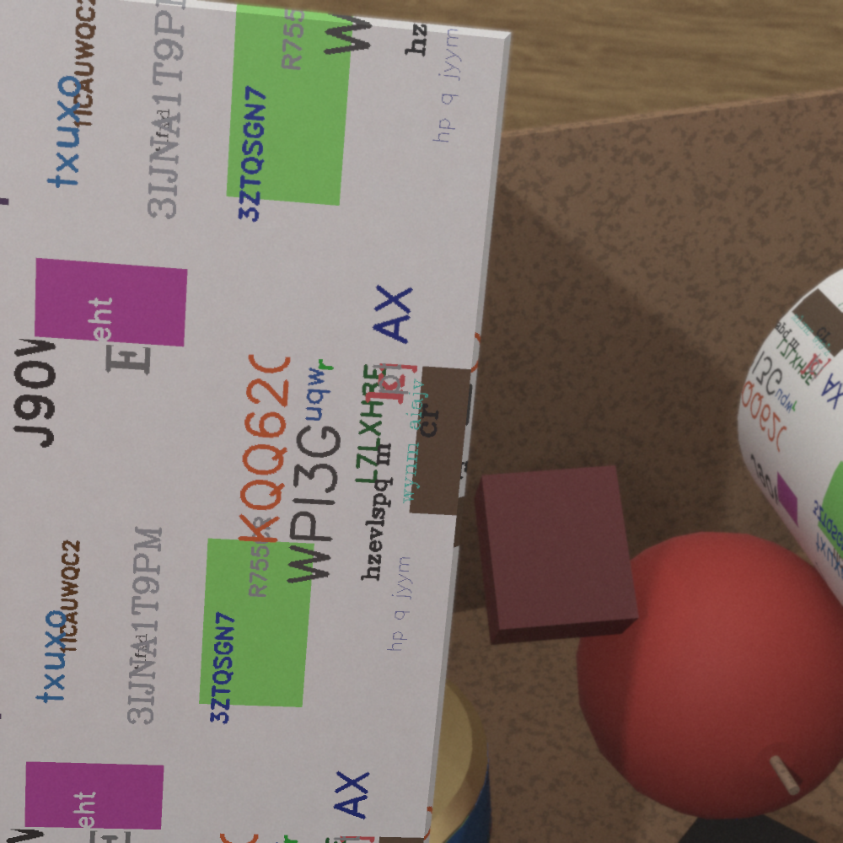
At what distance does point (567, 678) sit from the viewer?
1.351ft

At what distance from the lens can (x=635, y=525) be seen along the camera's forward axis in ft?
1.434

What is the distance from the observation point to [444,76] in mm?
133

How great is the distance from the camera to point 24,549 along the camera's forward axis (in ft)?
0.462

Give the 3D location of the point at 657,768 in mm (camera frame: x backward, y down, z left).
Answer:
(-300, 81, -55)

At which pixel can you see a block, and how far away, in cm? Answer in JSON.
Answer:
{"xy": [554, 555], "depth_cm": 29.0}

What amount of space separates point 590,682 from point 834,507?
7.3 centimetres

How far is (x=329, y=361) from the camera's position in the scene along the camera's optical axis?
139 millimetres

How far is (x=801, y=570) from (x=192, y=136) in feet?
0.718

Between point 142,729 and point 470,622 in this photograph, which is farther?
point 470,622

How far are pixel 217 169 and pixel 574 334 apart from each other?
0.883 feet

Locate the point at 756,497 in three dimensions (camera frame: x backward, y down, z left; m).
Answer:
(-0.441, 0.026, -0.115)

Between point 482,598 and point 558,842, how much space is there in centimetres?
10.3

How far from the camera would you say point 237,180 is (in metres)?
0.134

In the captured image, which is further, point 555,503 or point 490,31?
point 555,503

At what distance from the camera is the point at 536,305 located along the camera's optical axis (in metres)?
0.386

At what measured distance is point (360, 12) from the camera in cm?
324.6

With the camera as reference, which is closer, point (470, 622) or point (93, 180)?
point (93, 180)
